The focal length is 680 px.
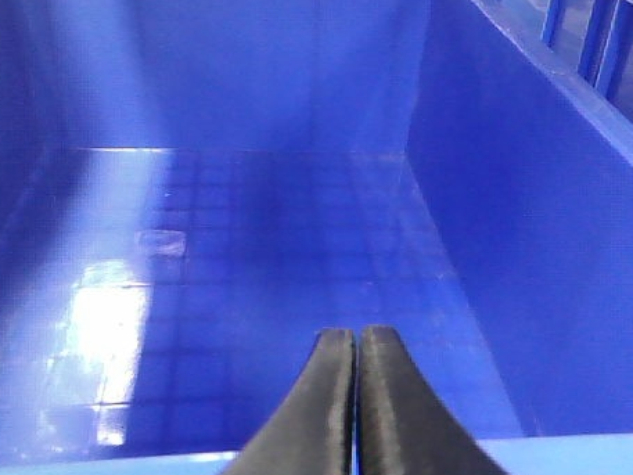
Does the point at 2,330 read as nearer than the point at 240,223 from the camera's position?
Yes

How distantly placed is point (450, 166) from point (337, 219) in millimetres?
94

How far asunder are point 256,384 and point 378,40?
306 mm

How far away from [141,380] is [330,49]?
30.5cm

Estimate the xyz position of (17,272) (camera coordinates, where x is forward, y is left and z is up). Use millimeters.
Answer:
(449, 188, -21)

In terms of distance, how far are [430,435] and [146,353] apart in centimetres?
33.1

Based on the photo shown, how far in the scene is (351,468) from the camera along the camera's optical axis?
0.096m

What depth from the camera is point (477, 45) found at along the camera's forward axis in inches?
17.04

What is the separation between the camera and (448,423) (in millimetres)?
87

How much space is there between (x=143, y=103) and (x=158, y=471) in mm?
466

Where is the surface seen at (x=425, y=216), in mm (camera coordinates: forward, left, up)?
(525, -84, 16)

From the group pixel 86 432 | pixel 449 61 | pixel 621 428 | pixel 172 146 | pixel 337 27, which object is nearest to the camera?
pixel 621 428

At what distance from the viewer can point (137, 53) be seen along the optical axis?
0.541 meters

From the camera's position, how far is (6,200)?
0.493m

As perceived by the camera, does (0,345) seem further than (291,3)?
No

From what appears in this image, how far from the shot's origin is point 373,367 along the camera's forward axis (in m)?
0.101

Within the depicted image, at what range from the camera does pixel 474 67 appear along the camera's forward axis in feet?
1.437

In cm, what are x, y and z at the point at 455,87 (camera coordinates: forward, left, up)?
(47.5, -9.7, 10.5)

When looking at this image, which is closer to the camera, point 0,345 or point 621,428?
point 621,428

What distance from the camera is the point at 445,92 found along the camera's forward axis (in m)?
0.501

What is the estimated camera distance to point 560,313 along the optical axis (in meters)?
0.317

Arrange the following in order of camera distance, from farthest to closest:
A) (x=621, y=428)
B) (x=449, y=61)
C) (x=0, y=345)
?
1. (x=449, y=61)
2. (x=0, y=345)
3. (x=621, y=428)

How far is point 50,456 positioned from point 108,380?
0.163ft
